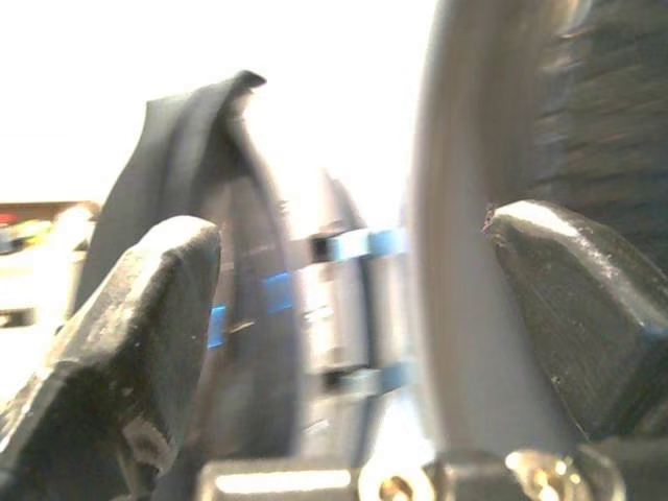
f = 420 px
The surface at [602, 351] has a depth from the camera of 6.7 cm.
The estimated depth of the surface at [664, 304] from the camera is 5.9 cm.
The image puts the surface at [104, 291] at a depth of 6.4 cm.
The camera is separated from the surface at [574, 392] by 7.3 cm.
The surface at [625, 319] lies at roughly 6.2 cm from the camera.
